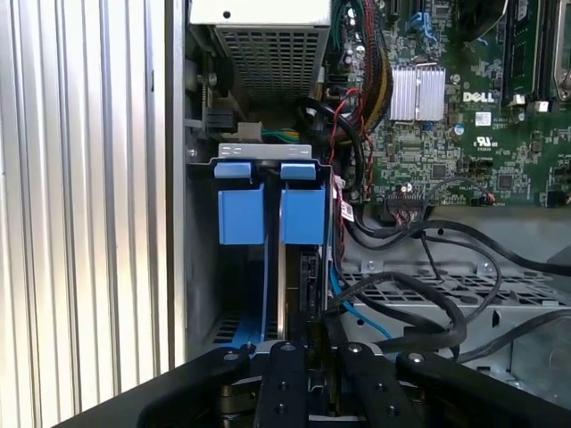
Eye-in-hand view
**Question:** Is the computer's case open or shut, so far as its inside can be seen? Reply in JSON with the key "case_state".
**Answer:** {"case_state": "open"}

**Question:** How far away does the spot at (x=302, y=214) sit from the point where this was shot? (Unit: centimeters) Leave out the unit.
**Answer:** 16.9

**Question:** Which is at less depth: pixel (x=231, y=183) or pixel (x=25, y=388)?
**Answer:** pixel (x=231, y=183)

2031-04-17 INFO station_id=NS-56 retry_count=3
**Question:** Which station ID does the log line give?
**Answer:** The log line gives the station ID as NS-56.

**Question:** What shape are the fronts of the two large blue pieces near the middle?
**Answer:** They are roughly rectangular.

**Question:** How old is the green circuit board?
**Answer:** I can't tell the circuit board's age from the photo.

